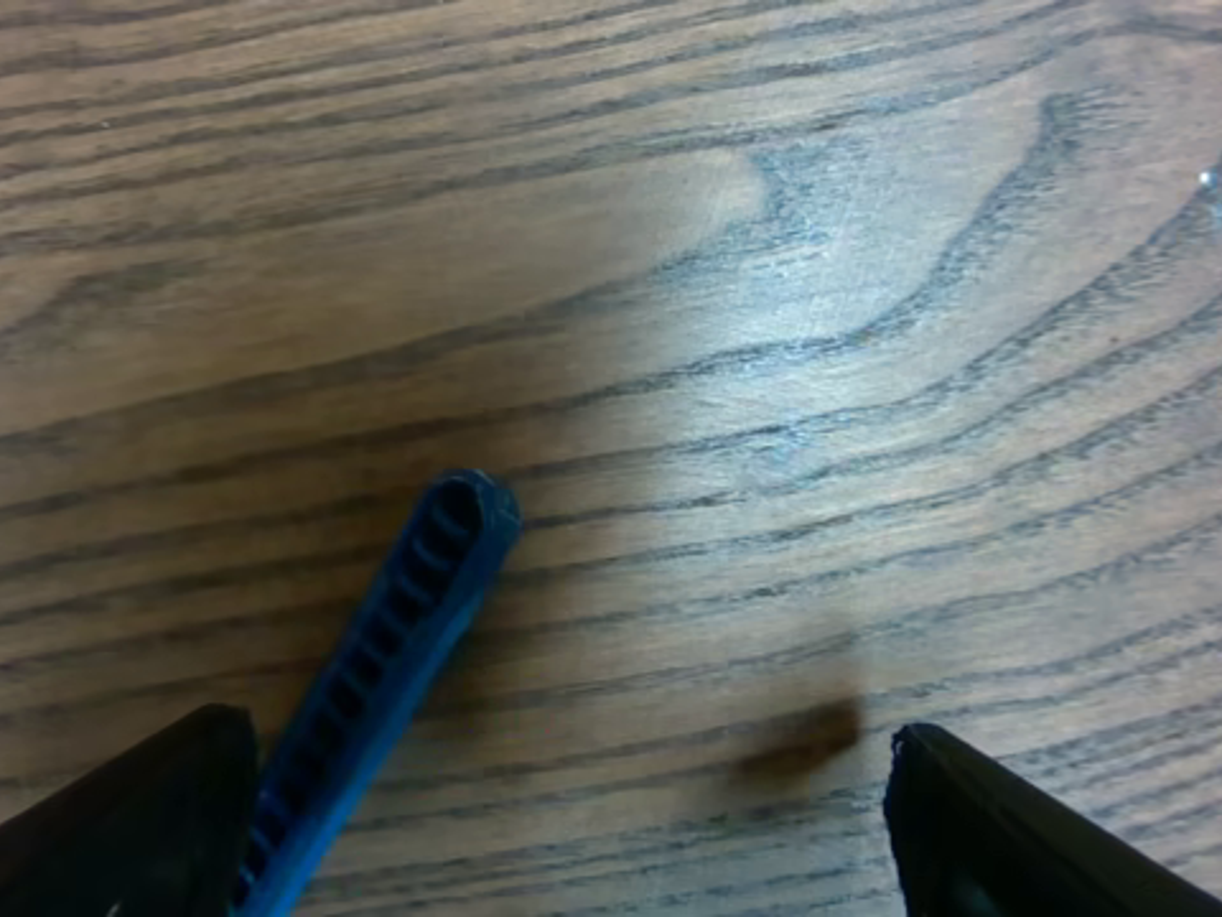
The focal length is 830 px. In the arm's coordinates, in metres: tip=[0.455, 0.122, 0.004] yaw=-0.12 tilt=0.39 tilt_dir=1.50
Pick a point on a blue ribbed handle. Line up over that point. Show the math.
Blue ribbed handle: at (408, 622)
Spot straight below the gripper: (563, 716)
Error right in the picture ≈ -0.018 m
Error up in the picture ≈ 0.015 m
Picture right, in the arm's axes = (cos(yaw), sin(yaw)) = (cos(-0.12), sin(-0.12)) = (0.993, -0.120)
Picture up, in the arm's axes = (-sin(yaw), cos(yaw)) = (0.120, 0.993)
Move = error right × picture right + error up × picture up = -0.018 × (0.993, -0.120) + 0.015 × (0.120, 0.993) = (-0.016, 0.017) m
Target = tip + move = (0.455, 0.122) + (-0.016, 0.017) = (0.439, 0.139) m
Length of the move = √((-0.016)² + 0.017²) = 0.023 m
Lined up before moving (within 0.02 m)? 0.023 ≥ 0.02, so no
